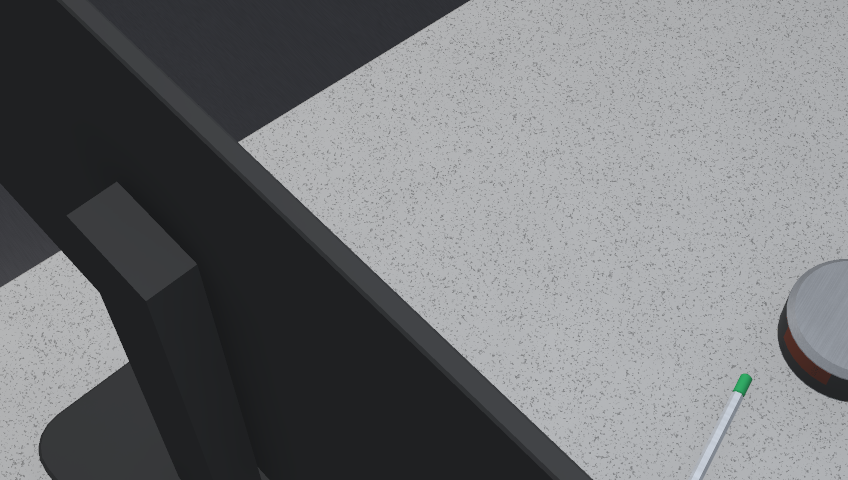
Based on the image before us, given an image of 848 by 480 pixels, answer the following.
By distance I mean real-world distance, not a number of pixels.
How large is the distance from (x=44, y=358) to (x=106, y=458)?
88 mm

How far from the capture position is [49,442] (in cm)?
77.8

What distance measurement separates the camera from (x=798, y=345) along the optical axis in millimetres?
782

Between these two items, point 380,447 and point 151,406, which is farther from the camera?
point 151,406

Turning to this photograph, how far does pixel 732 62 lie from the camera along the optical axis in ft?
3.088

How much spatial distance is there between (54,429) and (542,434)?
1.607ft

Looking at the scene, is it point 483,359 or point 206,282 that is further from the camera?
point 483,359

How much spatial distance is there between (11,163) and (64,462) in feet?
0.582

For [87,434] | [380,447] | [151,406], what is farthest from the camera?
[87,434]

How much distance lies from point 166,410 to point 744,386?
0.351 m

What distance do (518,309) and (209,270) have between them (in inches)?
13.59

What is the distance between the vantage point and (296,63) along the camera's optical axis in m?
1.925

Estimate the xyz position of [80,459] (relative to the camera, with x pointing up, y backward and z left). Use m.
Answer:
(-0.128, -0.771, 0.200)

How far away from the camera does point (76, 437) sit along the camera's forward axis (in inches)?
30.67

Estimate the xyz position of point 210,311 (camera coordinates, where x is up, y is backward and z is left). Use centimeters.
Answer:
(-3.0, -55.5, 9.0)

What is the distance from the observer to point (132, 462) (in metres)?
0.770

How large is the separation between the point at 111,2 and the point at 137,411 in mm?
1327

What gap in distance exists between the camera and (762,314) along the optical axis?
2.720 feet

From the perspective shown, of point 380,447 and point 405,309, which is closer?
point 405,309

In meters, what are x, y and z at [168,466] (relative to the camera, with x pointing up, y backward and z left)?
(-0.131, -0.768, 0.148)

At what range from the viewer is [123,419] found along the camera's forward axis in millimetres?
785

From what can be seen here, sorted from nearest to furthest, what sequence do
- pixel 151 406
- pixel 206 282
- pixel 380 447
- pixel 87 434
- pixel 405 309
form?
pixel 405 309
pixel 380 447
pixel 206 282
pixel 151 406
pixel 87 434

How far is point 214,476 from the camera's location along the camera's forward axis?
0.663 meters
